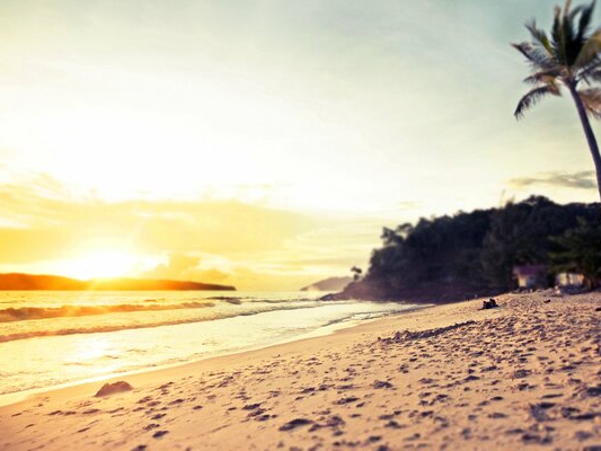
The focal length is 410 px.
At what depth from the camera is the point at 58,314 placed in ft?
135

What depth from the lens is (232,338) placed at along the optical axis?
66.6 feet

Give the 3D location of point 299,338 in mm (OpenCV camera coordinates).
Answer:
(-37, 5143, 18605)

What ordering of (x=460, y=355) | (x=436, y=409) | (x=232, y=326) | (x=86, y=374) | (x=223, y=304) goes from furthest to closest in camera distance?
(x=223, y=304), (x=232, y=326), (x=86, y=374), (x=460, y=355), (x=436, y=409)

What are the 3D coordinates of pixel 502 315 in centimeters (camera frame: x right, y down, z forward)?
(765, 340, 1527)

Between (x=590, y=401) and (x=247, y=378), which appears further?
(x=247, y=378)

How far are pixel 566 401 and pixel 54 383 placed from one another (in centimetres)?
1172

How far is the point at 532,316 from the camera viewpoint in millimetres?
12848

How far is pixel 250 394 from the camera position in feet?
24.3

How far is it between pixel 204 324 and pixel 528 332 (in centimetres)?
2521

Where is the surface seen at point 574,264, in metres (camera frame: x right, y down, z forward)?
(21.99, 3.13, 32.15)

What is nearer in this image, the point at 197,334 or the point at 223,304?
the point at 197,334

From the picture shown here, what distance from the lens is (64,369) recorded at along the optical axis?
43.3 ft

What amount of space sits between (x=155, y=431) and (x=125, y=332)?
2166 centimetres

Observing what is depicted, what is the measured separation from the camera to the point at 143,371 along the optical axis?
12.2m

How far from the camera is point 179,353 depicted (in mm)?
15857

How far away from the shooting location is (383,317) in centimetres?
3109

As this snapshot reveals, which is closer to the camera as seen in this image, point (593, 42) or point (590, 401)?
point (590, 401)

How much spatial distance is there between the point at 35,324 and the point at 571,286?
41481 mm

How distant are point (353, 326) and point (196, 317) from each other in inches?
750

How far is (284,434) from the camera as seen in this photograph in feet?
16.0

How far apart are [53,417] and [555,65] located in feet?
66.9

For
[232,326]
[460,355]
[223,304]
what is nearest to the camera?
[460,355]
